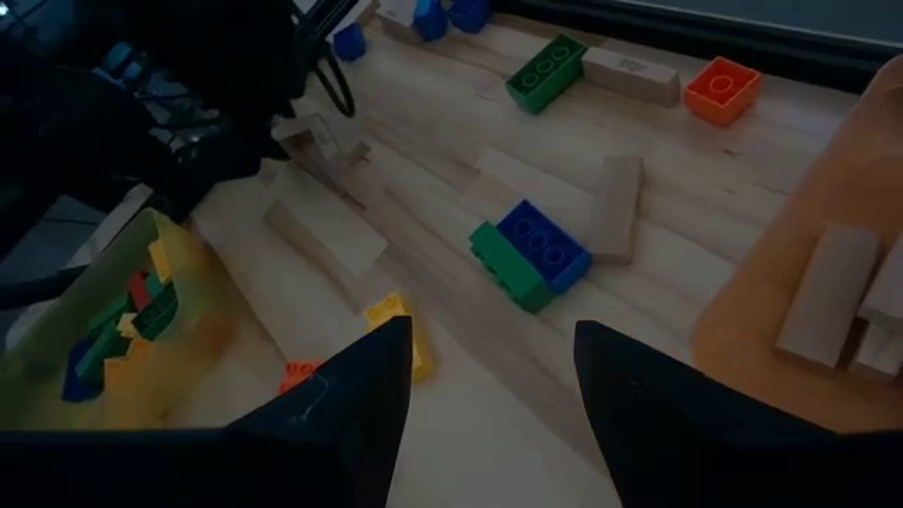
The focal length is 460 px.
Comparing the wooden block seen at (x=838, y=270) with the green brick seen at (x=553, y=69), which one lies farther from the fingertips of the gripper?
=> the green brick
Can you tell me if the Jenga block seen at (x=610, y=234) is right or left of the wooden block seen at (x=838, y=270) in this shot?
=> left
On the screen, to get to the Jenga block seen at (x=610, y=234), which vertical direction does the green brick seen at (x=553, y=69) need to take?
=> down
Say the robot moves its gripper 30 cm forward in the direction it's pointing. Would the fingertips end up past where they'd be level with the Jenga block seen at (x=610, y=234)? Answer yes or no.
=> yes
